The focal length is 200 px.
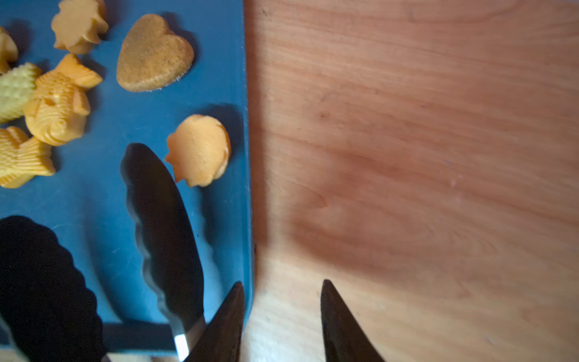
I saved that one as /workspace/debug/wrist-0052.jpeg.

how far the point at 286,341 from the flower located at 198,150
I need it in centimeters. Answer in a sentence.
It comes to 11.9 cm.
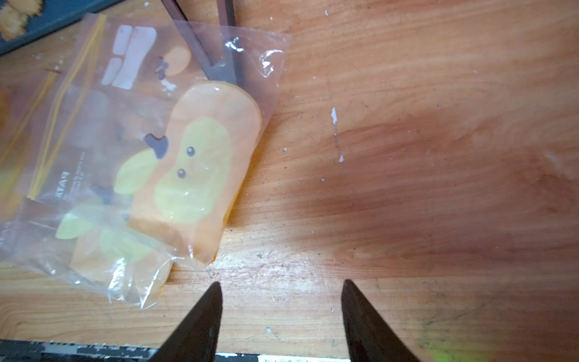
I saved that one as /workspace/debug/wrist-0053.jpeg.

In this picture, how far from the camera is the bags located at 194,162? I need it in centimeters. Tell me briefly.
About 16.1 cm.
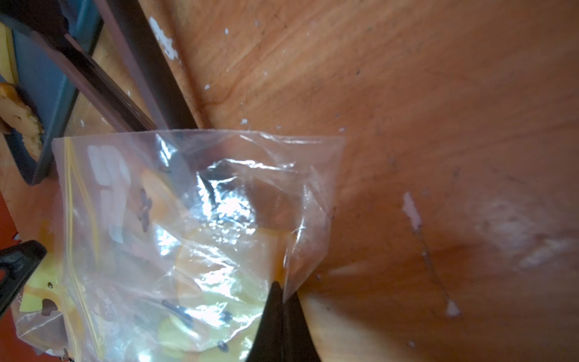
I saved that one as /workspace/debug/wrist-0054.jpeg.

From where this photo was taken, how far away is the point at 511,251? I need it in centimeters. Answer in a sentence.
That's 5.9 cm.
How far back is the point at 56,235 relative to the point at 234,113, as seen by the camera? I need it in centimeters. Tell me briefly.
Around 13.3 cm, I think.
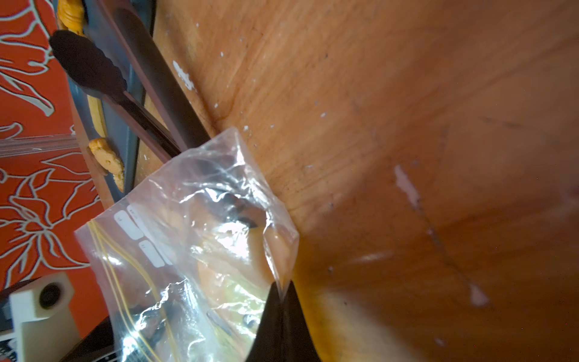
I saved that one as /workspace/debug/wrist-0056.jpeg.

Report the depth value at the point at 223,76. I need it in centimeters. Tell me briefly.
About 10.9 cm from the camera.
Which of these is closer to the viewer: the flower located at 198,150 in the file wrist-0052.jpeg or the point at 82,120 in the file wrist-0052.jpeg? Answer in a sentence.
The flower located at 198,150 in the file wrist-0052.jpeg is closer.
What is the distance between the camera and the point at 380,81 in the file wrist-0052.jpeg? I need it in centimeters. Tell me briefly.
12.9 cm.
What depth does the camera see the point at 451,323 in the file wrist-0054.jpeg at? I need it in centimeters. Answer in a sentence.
It's roughly 7.1 cm from the lens.
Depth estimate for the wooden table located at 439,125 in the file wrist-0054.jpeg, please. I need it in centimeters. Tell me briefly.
Roughly 6.2 cm from the viewpoint.
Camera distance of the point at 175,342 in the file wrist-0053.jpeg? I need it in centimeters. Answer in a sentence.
That's 6.3 cm.
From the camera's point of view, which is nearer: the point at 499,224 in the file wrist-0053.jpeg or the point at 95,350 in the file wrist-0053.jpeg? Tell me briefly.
The point at 499,224 in the file wrist-0053.jpeg.
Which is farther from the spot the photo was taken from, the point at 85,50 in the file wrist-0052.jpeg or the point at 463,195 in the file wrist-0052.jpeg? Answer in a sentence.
The point at 85,50 in the file wrist-0052.jpeg is more distant.
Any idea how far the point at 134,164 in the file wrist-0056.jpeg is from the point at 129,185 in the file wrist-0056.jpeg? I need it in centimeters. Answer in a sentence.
They're about 4.9 cm apart.
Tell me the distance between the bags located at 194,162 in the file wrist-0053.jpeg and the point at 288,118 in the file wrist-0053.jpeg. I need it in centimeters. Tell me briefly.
Roughly 8.3 cm.
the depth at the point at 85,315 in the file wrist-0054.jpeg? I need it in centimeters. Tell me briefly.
Around 21.5 cm.
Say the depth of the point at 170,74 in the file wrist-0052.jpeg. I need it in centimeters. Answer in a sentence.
It's about 14.1 cm away.
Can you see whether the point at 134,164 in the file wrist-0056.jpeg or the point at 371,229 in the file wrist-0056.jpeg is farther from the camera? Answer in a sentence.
That's the point at 134,164 in the file wrist-0056.jpeg.
